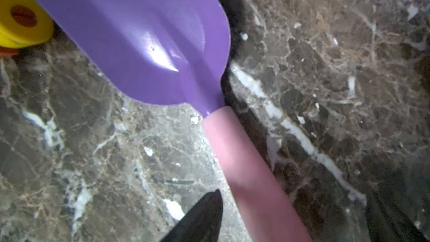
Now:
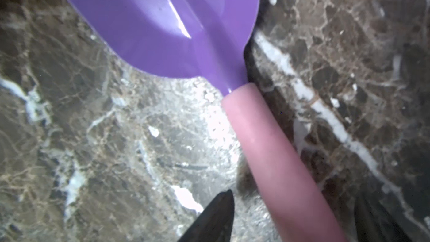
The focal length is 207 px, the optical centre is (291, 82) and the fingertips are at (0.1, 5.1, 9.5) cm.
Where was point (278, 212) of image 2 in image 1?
[250, 218]
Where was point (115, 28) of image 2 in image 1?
[116, 66]
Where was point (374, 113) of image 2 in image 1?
[336, 128]
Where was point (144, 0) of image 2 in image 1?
[140, 43]
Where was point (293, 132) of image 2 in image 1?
[266, 148]
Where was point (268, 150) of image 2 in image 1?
[240, 162]
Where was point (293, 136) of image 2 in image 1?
[267, 151]
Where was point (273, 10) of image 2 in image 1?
[245, 45]
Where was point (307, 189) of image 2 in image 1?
[275, 197]
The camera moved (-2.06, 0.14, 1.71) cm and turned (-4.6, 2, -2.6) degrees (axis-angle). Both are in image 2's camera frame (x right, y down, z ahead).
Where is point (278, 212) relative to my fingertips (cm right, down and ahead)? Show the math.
In image 1: (250, 218)
Lens distortion: small
With the camera's turn undone = (250, 218) rotated by (4.6, -2, 2.6) degrees = (239, 194)
Shift in x = 239 - 278 = -39 px
Pixels from centre = 239 - 291 = -52 px
Depth = (focal length × move right - pixels from centre × move ahead) / shift = (207 × (-2.06) - (-52) × 1.71) / (-39) = (-426.42 - (-88.92)) / (-39) = -337.5 / (-39) = 8.7 cm
Right of the camera ≈ -0.5 cm
Down from the camera ≈ 5.1 cm
From the fingertips = (right, down, depth) - fingertips = (-0.5, 5.1, 8.7) - (0.1, 5.1, 9.5) = (-0.6, 0.0, -0.8) cm
Between the fingers? yes
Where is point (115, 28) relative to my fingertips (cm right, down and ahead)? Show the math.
In image 1: (116, 66)
Lens distortion: small, but non-square pixels can throw off triangulation
Estimated depth ≈ 9.0 cm
Right of the camera ≈ -7.7 cm
Down from the camera ≈ -2.2 cm
From the fingertips = (right, down, depth) - fingertips = (-7.7, -2.2, 9.0) - (0.1, 5.1, 9.5) = (-7.8, -7.3, -0.5) cm
Between the fingers? no
